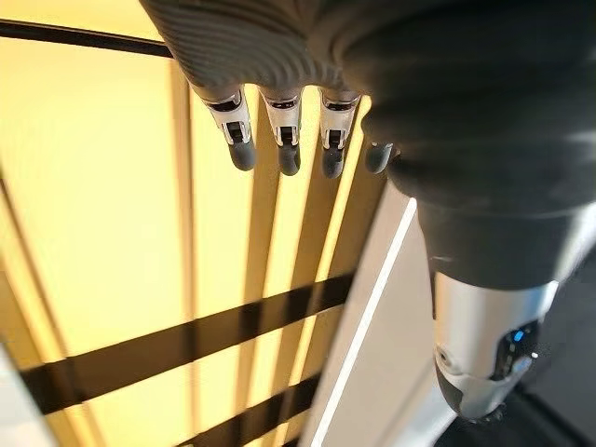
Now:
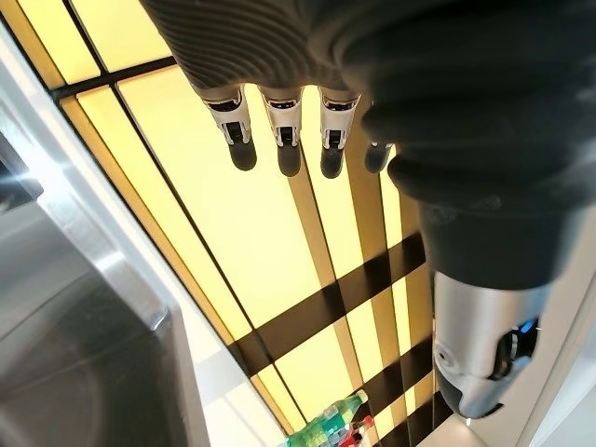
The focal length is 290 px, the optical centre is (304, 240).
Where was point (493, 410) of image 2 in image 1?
on the gripper
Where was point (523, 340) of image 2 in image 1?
on the gripper
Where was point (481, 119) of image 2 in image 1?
on the gripper
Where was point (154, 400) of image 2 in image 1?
out of view
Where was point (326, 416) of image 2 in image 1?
out of view
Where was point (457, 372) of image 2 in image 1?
on the gripper
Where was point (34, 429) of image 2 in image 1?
out of view
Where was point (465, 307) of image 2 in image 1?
on the gripper
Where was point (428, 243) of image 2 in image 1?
on the gripper
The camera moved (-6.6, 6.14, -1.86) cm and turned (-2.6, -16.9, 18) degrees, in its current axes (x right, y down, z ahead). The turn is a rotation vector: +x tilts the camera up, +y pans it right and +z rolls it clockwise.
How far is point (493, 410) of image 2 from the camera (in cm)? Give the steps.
In image 1: it moves with the camera, so can't triangulate
Estimated depth ≈ 10.9 cm
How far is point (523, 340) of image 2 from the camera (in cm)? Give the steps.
In image 1: it moves with the camera, so can't triangulate
Estimated depth ≈ 7.8 cm
